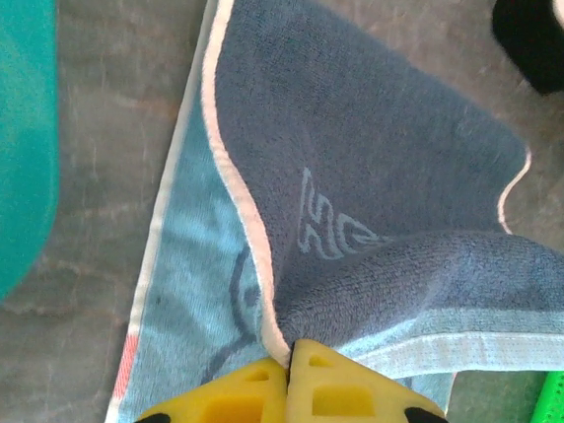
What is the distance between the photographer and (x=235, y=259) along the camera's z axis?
0.208 meters

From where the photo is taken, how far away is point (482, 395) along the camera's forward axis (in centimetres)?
32.0

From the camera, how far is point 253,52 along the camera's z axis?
201 millimetres

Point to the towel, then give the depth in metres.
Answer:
[367, 181], 0.240 metres

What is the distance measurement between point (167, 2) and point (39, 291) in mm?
145

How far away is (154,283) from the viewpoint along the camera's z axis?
0.190m

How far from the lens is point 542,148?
0.341 metres

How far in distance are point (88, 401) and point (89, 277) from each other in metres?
0.059

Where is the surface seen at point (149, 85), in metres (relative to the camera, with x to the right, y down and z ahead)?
(-0.063, -0.060, 0.184)

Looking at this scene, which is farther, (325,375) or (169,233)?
(169,233)

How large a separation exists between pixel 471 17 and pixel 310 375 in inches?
12.11

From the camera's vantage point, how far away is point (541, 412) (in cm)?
34.2

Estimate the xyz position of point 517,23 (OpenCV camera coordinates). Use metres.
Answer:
(0.173, -0.139, 0.287)

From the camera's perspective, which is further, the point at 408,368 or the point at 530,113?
the point at 530,113

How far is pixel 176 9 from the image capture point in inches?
7.42

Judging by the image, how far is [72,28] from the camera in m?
0.168

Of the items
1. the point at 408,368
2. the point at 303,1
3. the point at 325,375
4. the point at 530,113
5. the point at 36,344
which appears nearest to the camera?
the point at 325,375

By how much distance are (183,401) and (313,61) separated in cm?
19.4
